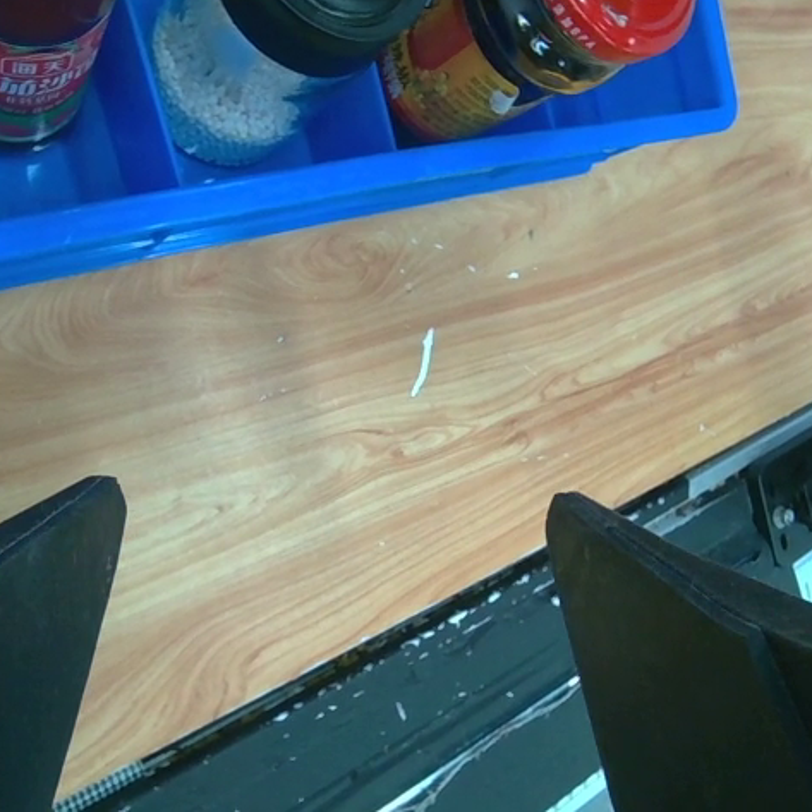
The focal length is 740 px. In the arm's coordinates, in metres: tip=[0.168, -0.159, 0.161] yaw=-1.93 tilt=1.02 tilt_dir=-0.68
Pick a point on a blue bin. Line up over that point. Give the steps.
Blue bin: at (19, 236)
Going straight down, the gripper lands at: (148, 477)
Offset right in the image ≈ -0.056 m
Offset up in the image ≈ 0.063 m
Image right, in the arm's axes = (cos(yaw), sin(yaw)) = (cos(-1.93), sin(-1.93)) = (-0.352, -0.936)
Image up, in the arm's axes = (-sin(yaw), cos(yaw)) = (0.936, -0.352)
Move = offset right × image right + offset up × image up = -0.056 × (-0.352, -0.936) + 0.063 × (0.936, -0.352) = (0.079, 0.030) m
Target = tip + move = (0.168, -0.159) + (0.079, 0.030) = (0.247, -0.129) m
Distance to move = √(0.079² + 0.030²) = 0.085 m
Lined up before moving (within 0.02 m)? 0.085 ≥ 0.02, so no
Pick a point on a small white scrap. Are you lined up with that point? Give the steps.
Small white scrap: at (430, 335)
Going straight down, the gripper lands at: (148, 477)
Offset right in the image ≈ 0.129 m
Offset up in the image ≈ 0.068 m
Image right, in the arm's axes = (cos(yaw), sin(yaw)) = (cos(-1.93), sin(-1.93)) = (-0.352, -0.936)
Image up, in the arm's axes = (-sin(yaw), cos(yaw)) = (0.936, -0.352)
Move = offset right × image right + offset up × image up = 0.129 × (-0.352, -0.936) + 0.068 × (0.936, -0.352) = (0.018, -0.145) m
Target = tip + move = (0.168, -0.159) + (0.018, -0.145) = (0.186, -0.304) m
Distance to move = √(0.018² + (-0.145)²) = 0.146 m
Lined up (within 0.02 m)? 0.146 ≥ 0.02, so no
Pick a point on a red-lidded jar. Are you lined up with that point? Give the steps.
Red-lidded jar: at (505, 47)
Going straight down, the gripper lands at: (148, 477)
Offset right in the image ≈ 0.080 m
Offset up in the image ≈ 0.139 m
Image right, in the arm's axes = (cos(yaw), sin(yaw)) = (cos(-1.93), sin(-1.93)) = (-0.352, -0.936)
Image up, in the arm's axes = (-sin(yaw), cos(yaw)) = (0.936, -0.352)
Move = offset right × image right + offset up × image up = 0.080 × (-0.352, -0.936) + 0.139 × (0.936, -0.352) = (0.102, -0.124) m
Target = tip + move = (0.168, -0.159) + (0.102, -0.124) = (0.270, -0.283) m
Distance to move = √(0.102² + (-0.124)²) = 0.161 m
Lined up (within 0.02 m)? 0.161 ≥ 0.02, so no
